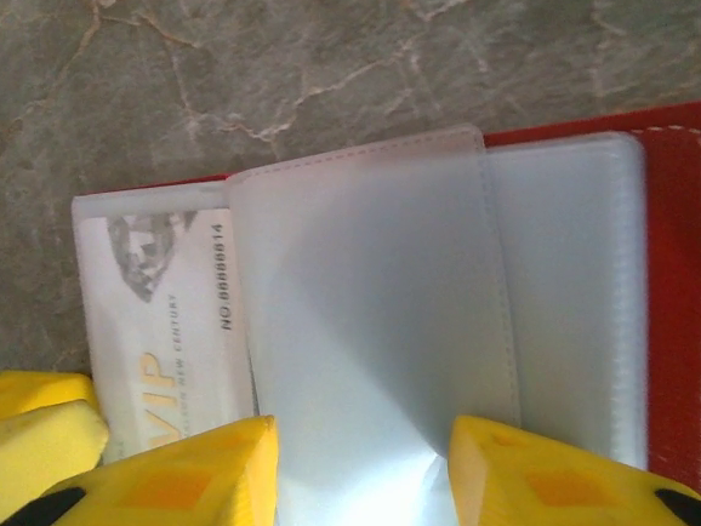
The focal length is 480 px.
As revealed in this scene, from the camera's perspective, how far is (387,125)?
0.10m

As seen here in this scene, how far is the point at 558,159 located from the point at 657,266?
2.2 cm

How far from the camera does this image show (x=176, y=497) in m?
0.07

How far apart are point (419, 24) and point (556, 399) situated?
7.5 centimetres

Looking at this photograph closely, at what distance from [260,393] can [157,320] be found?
0.04 metres

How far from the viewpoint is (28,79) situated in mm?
163

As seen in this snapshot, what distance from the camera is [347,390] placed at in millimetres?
95

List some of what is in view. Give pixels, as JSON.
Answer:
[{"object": "loose clear sleeve leaf", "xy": [374, 290]}]

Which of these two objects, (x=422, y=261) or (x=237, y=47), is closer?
(x=422, y=261)

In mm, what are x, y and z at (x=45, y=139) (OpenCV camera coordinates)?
(-102, -41, 161)

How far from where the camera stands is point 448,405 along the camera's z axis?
0.287 feet

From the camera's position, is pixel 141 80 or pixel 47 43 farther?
pixel 47 43

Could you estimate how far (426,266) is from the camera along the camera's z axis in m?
0.09

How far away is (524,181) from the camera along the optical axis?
7.6 centimetres

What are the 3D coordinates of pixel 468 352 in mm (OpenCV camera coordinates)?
(21, 16, 84)

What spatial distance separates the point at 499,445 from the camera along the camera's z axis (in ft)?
0.25

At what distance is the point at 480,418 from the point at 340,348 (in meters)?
0.03

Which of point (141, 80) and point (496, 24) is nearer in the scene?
point (496, 24)
